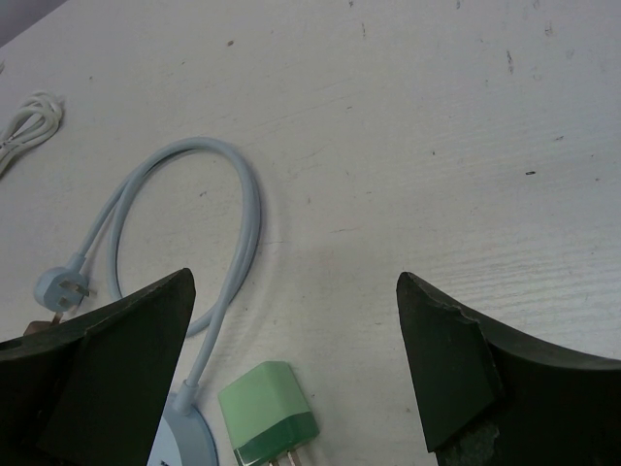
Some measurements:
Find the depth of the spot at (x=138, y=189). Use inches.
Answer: Roughly 13.3in from the viewpoint.
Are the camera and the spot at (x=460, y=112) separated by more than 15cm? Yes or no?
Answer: yes
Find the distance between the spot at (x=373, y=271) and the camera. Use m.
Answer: Estimated at 0.217m.
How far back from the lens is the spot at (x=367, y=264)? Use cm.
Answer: Depth: 22.0cm.
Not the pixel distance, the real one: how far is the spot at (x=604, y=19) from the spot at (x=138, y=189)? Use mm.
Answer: They're about 344mm apart.
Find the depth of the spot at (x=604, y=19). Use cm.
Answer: I'd say 19.5cm.
